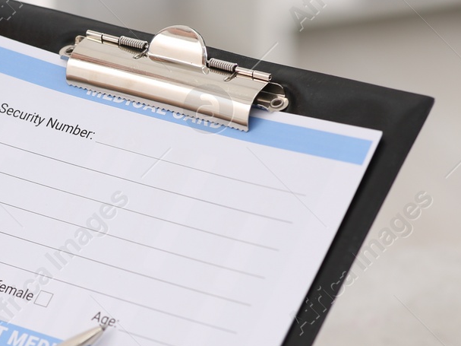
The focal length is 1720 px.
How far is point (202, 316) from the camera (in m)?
0.792
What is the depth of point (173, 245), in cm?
81.3
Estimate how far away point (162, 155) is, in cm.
83.2
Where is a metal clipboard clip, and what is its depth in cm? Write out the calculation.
Location: (172, 74)
Opposite edges: (61, 52), (287, 101)
Size in pixels = √((287 − 61)² + (101 − 52)²) = 231 px
Actual size ≈ 11.3 cm
Distance from the camera = focal length × actual size ÷ size in pixels = 1720 × 11.3 ÷ 231 = 84.1 cm
